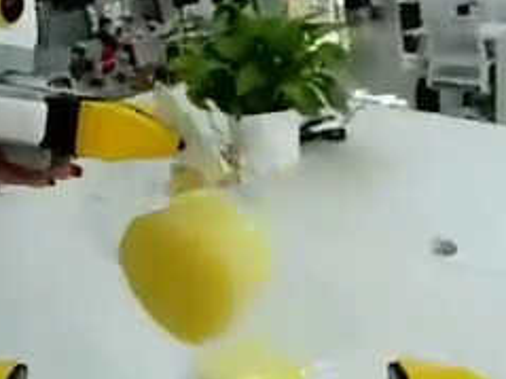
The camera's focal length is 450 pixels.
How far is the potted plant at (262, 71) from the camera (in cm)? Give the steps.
Actual size ≈ 26.9 cm
Edge pixels: (210, 24), (310, 116)
Apparent size = √((310 − 210)² + (116 − 24)²) = 136 px
Distance = focal length × actual size / apparent size = 450 × 26.9 / 136 = 89.0 cm
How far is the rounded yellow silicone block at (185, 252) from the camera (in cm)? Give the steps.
Actual size ≈ 6.7 cm
Edge pixels: (147, 214), (243, 310)
Apparent size = √((243 − 147)² + (310 − 214)²) = 136 px
Distance = focal length × actual size / apparent size = 450 × 6.7 / 136 = 22.2 cm
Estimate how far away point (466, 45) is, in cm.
286.1
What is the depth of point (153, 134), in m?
0.208
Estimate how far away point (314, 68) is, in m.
0.835
